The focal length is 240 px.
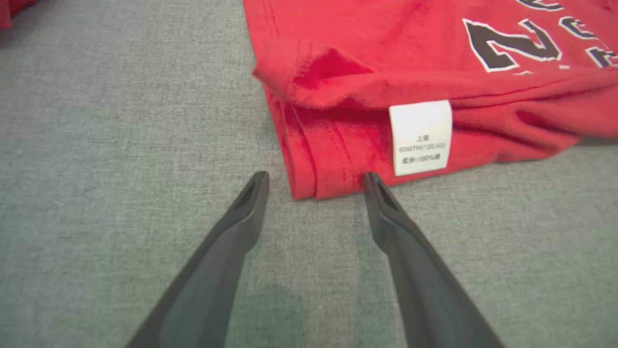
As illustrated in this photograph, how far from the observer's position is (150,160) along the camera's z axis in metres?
0.107

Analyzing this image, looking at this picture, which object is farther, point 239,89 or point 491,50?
point 491,50

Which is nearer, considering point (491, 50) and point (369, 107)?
point (369, 107)

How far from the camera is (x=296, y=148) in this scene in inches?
4.17

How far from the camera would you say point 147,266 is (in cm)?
9.2

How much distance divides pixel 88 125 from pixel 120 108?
0.054 ft

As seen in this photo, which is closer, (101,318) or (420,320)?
(420,320)

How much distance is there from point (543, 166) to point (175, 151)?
0.194 metres

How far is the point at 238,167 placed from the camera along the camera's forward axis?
0.359 feet

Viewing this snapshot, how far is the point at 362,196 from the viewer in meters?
0.110

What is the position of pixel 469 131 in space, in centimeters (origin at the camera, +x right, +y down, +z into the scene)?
(8.1, -1.7, 11.6)

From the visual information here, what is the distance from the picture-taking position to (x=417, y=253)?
0.219ft

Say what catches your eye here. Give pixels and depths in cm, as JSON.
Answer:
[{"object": "white care label", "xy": [420, 137], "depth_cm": 10.2}]

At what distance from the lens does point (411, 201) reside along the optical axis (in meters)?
0.112

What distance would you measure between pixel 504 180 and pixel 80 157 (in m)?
0.209

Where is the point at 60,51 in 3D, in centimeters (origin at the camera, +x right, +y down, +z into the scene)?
(-14.3, -6.6, 12.7)

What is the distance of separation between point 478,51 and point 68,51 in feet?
0.830

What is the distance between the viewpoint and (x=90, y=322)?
8.4cm
